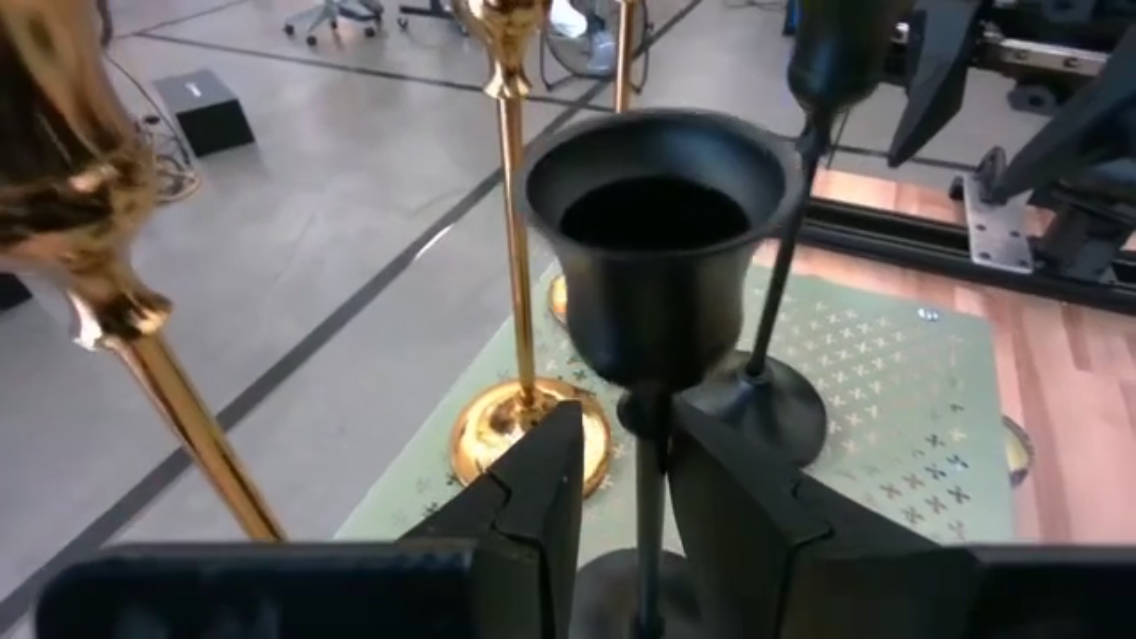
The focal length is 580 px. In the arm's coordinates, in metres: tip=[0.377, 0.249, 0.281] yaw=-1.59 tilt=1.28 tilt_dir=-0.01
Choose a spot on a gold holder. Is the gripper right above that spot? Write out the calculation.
Gold holder: pixel (77, 157)
Spot straight below the gripper: (626, 425)
Error right in the image ≈ -0.061 m
Error up in the image ≈ -0.016 m, ignoring height (the point only appears above the landing spot because of the viewpoint)
Image right, in the arm's axes = (cos(yaw), sin(yaw)) = (cos(-1.59), sin(-1.59)) = (-0.019, -1.000)
Image up, in the arm's axes = (-sin(yaw), cos(yaw)) = (1.000, -0.019)
Move = error right * image right + error up * image up = -0.061 * (-0.019, -1.000) + (-0.016) * (1.000, -0.019) = (-0.015, 0.061) m
New position = tip + move = (0.377, 0.249) + (-0.015, 0.061) = (0.362, 0.310) m
Distance to move = sqrt((-0.015)^2 + 0.061^2) = 0.063 m
Lined up (within 0.02 m)? 0.063 >= 0.02, so no
